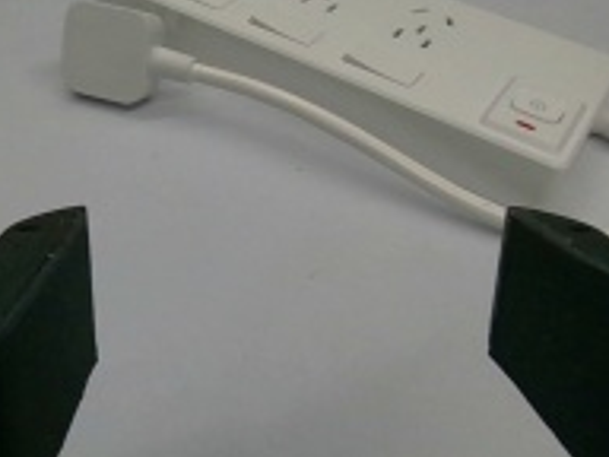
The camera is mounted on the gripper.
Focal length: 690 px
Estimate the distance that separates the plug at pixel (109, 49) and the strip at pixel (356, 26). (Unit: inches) About 4 in apart.
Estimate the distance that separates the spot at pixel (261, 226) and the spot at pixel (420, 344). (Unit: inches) About 3 in apart.
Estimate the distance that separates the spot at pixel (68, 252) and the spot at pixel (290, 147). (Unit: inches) About 7 in apart.
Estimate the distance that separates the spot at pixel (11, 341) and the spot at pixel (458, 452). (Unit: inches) About 6 in apart.
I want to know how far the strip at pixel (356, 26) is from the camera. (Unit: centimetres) 29 cm, roughly.
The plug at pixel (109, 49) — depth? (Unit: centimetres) The depth is 26 cm.
